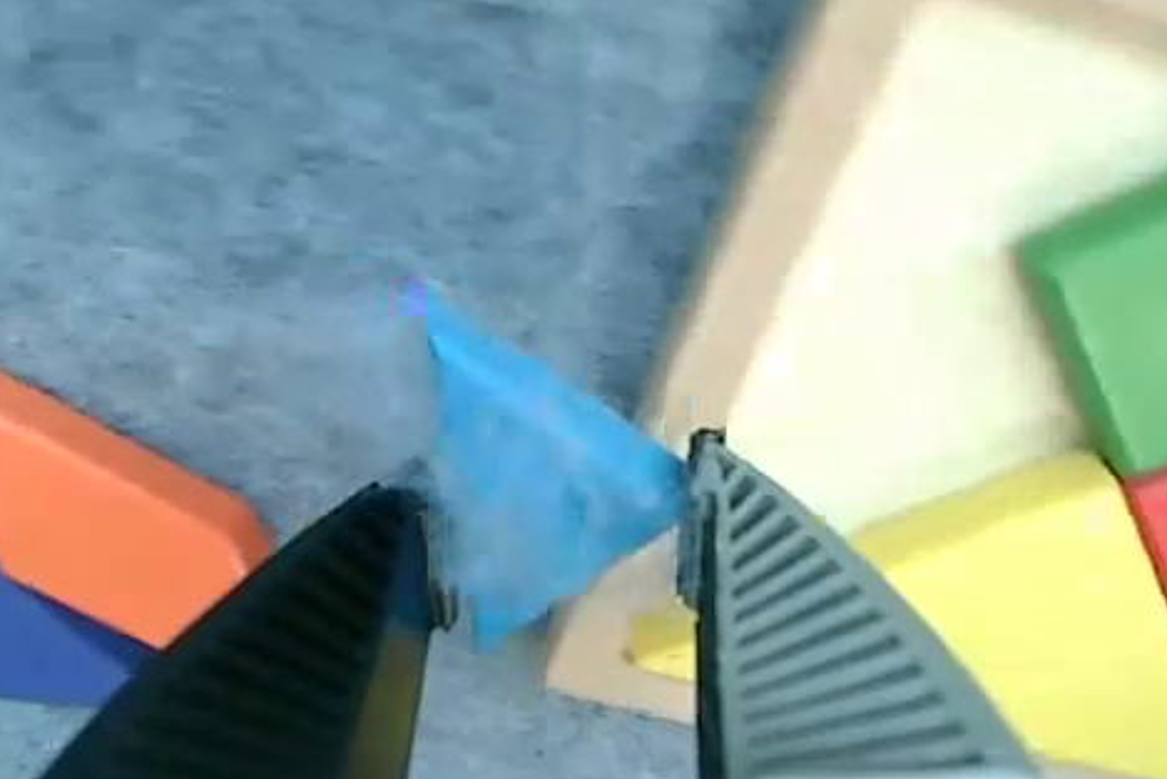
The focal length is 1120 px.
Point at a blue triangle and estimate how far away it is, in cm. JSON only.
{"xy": [556, 489], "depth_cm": 11.9}
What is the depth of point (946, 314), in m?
0.141
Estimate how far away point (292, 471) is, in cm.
16.2
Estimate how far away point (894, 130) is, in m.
0.131
